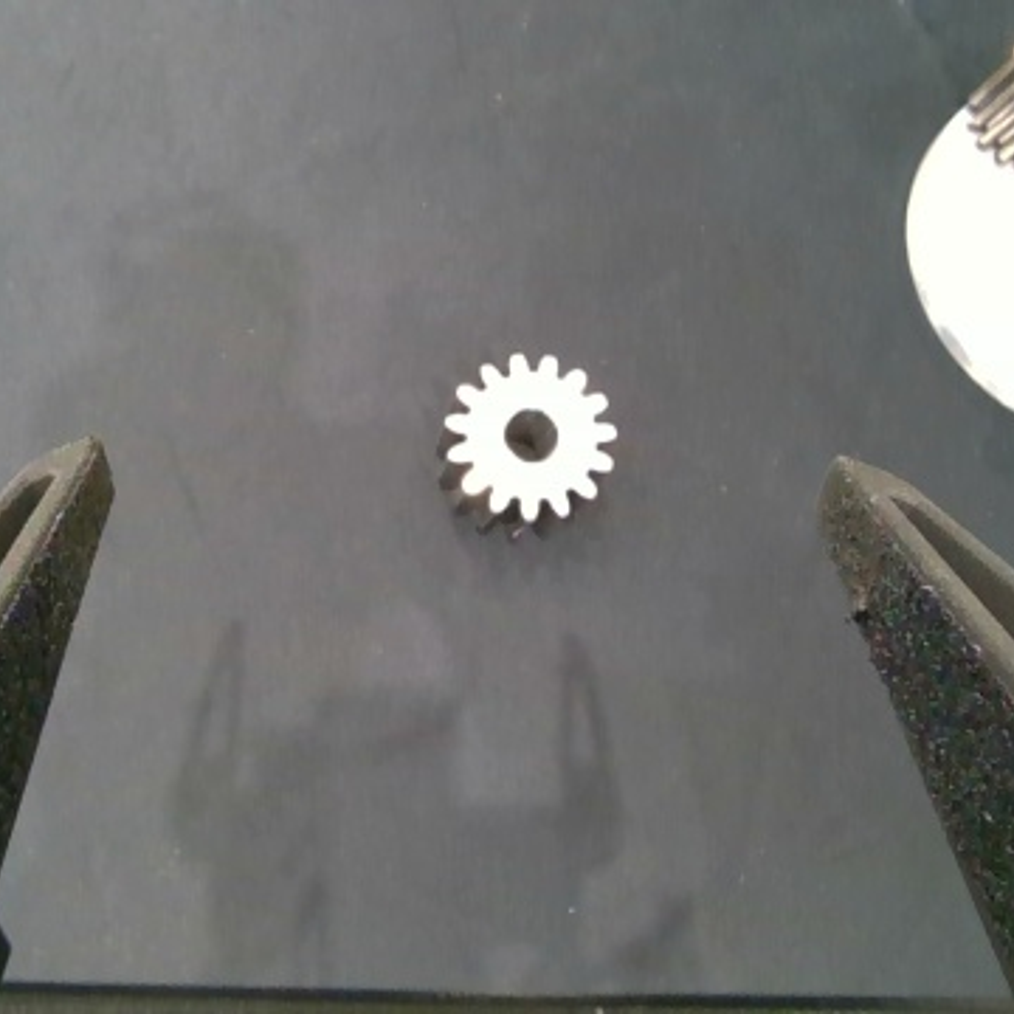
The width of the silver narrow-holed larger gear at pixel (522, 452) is 4.6 cm.
